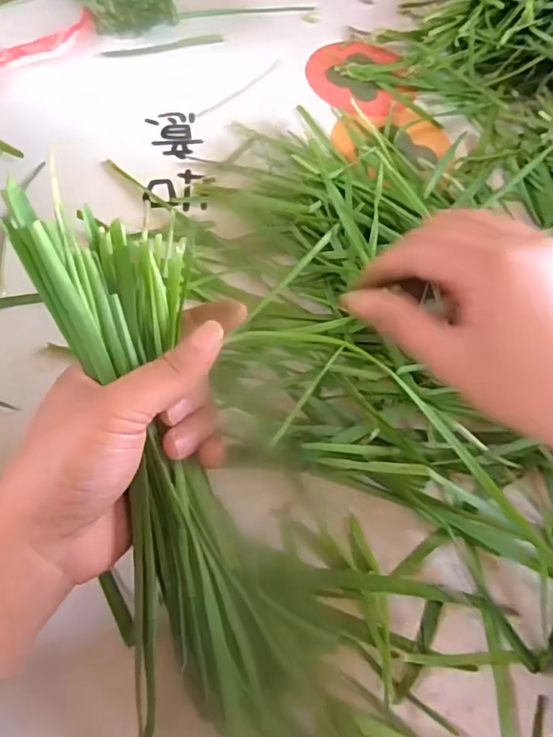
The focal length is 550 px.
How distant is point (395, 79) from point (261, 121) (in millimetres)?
130

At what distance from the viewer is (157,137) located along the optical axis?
1.311ft

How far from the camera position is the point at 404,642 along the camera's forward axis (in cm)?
27.3

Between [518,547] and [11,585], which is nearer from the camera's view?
[11,585]

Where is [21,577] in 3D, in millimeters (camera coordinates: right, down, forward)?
(-93, 76, 202)

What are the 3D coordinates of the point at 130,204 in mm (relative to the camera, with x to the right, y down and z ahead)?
(-99, -111, 361)

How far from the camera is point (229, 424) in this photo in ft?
0.988

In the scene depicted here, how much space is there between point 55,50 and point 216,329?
0.350 metres

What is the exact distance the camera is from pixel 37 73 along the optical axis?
41.7cm

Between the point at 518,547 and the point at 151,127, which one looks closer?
the point at 518,547

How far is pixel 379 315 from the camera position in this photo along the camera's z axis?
10.24 inches

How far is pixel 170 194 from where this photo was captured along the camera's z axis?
37.4 cm

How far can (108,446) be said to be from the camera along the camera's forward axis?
0.684ft

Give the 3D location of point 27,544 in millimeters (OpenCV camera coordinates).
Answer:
(-91, 64, 203)

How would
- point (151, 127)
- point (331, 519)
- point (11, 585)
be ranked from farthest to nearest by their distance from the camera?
point (151, 127), point (331, 519), point (11, 585)

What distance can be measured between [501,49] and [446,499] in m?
0.377

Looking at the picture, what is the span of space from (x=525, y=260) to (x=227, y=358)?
170 millimetres

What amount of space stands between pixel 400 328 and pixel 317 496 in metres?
0.098

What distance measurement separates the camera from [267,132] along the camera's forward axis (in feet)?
1.343

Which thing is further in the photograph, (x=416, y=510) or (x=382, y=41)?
(x=382, y=41)

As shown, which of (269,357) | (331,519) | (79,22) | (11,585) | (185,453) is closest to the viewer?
(11,585)

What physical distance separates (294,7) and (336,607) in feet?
1.644

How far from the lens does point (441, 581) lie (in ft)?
0.935
